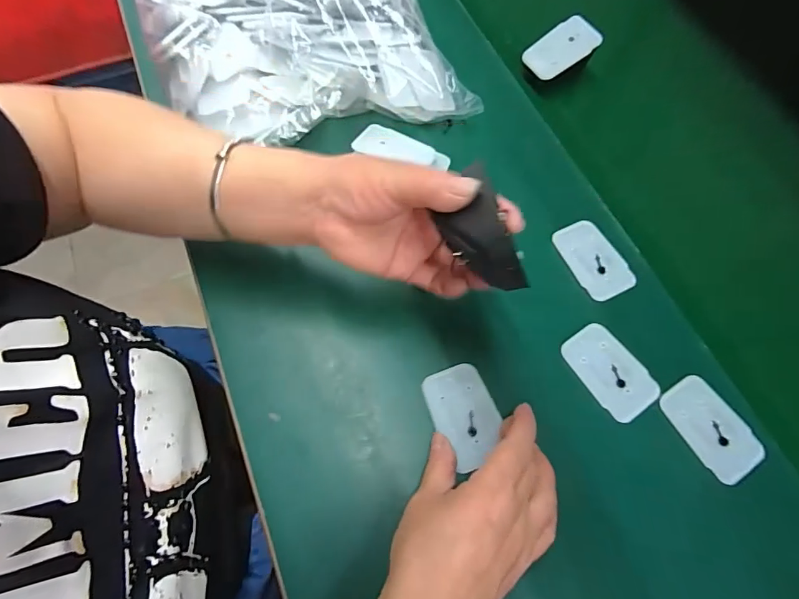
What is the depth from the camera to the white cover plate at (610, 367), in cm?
33.2
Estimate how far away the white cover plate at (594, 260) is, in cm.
37.3
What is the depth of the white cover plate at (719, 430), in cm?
31.7
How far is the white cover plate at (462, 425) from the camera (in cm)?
31.6
